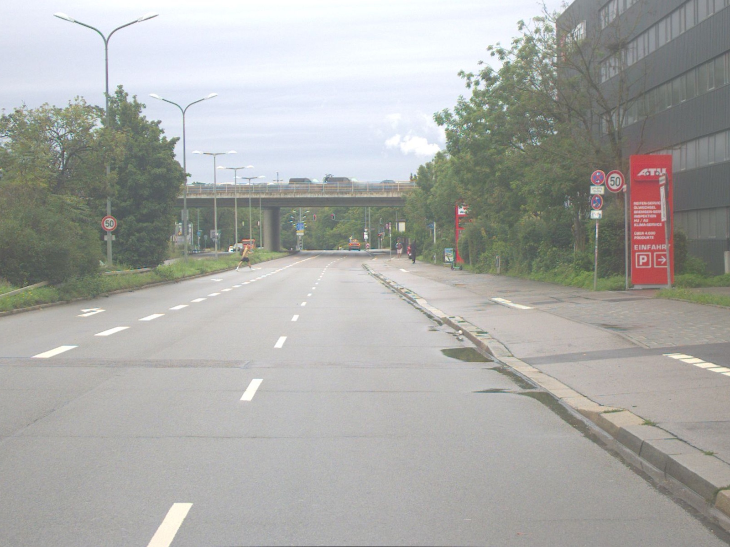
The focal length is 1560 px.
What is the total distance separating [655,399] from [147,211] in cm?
5230

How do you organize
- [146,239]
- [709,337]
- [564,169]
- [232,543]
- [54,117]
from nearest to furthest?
[232,543] → [709,337] → [54,117] → [564,169] → [146,239]

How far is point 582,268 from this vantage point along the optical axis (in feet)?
167

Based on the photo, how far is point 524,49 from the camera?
55.2 m

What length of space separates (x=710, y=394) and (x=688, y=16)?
38.8m

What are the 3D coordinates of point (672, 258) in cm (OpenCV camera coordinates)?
(814, -40, 4153)

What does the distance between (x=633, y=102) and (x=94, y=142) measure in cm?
1667

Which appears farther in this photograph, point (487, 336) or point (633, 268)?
point (633, 268)

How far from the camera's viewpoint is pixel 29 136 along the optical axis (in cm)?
4663

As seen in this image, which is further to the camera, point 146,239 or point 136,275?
point 146,239

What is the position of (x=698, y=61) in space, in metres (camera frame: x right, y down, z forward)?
(10.56, -6.69, 49.68)

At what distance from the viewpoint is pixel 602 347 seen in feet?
72.7

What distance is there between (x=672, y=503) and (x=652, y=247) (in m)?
32.7

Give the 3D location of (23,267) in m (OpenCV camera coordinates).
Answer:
(-9.05, -0.16, 41.34)

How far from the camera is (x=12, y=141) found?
159ft

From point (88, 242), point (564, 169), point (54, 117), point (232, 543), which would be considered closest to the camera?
point (232, 543)

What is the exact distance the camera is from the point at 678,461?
10.5m

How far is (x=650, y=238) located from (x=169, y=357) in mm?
22508

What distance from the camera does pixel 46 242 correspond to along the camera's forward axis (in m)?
41.4

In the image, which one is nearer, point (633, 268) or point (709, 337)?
point (709, 337)

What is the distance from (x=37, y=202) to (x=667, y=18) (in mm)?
23962

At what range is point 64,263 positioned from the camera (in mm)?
42228

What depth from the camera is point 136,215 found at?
67.4 m
